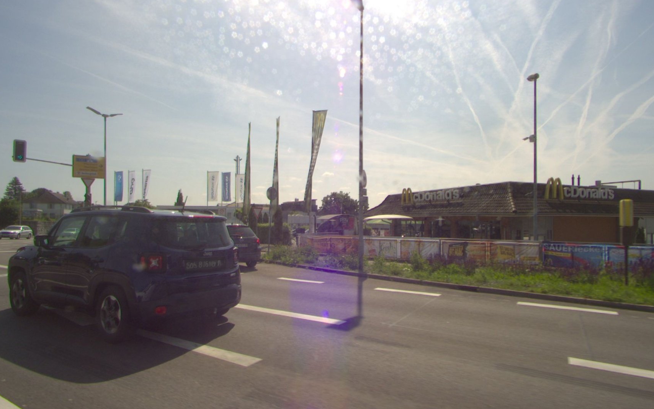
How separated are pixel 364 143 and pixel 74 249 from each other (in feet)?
31.0

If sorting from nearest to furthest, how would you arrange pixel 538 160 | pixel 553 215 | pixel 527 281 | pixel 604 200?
pixel 527 281 < pixel 538 160 < pixel 553 215 < pixel 604 200

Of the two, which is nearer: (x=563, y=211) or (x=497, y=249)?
(x=497, y=249)

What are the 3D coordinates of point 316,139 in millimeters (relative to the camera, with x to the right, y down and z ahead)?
(-705, -4259, 25688)

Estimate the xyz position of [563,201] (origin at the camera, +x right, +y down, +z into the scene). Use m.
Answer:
(13.65, -0.14, 21.66)

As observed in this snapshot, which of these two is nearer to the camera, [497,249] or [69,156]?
[497,249]

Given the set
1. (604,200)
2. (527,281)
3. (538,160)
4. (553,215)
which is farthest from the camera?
(604,200)

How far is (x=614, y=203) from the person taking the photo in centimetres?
2360

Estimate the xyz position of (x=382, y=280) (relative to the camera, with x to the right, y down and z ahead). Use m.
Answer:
(1.52, 1.99, 10.22)

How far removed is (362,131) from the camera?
12.9 meters

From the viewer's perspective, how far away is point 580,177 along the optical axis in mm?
34294

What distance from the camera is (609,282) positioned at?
27.4ft

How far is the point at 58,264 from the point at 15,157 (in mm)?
25052

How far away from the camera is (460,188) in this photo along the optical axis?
24.8 m

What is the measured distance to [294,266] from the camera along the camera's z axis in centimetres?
1341

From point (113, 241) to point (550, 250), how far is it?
15116 mm

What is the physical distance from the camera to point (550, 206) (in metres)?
20.5

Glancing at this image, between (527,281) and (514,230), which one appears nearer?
(527,281)

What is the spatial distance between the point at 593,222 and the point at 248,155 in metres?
24.1

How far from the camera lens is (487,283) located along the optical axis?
8.96 m

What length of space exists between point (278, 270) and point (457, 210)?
47.6ft

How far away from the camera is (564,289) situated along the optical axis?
25.3ft

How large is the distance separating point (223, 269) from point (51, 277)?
104 inches
